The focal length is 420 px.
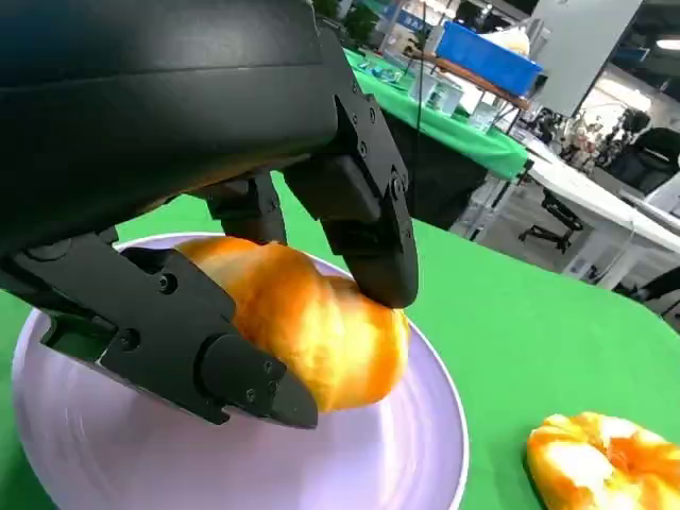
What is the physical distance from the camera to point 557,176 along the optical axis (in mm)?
1089

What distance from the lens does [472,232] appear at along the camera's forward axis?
1003mm

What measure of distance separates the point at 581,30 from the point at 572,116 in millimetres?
253

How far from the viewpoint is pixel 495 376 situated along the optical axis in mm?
296

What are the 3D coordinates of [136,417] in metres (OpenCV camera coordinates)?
(-0.081, 0.063, 0.161)

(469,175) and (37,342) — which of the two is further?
(469,175)

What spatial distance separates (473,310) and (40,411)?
1.050 ft

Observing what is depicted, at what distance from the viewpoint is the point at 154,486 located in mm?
143

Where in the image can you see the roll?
[320,330]

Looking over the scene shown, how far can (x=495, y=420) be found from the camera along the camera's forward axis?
10.05 inches

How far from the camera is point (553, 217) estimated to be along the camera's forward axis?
4079mm

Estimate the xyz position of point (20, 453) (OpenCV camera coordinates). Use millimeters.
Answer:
(-109, 66, 139)

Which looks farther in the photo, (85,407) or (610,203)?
(610,203)

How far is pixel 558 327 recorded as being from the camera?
41.7 cm

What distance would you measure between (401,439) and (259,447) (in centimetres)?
7.2

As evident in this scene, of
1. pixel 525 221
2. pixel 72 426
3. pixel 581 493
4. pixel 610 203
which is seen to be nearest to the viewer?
pixel 72 426

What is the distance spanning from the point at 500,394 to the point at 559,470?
0.247 ft

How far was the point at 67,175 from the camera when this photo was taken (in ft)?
0.18
